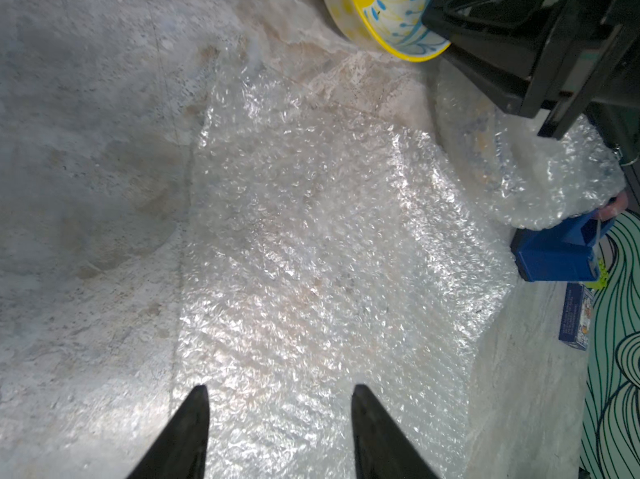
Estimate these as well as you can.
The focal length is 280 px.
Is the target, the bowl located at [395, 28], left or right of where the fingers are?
right
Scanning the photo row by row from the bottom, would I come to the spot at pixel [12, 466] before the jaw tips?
yes
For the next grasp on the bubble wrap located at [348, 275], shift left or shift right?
right
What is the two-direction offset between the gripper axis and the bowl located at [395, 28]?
0.087 metres right, 0.126 metres up
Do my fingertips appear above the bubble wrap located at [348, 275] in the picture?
no
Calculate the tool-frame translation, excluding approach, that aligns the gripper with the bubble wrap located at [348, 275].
0.052 metres right, 0.031 metres down
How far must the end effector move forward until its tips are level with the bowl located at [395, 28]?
0.189 metres
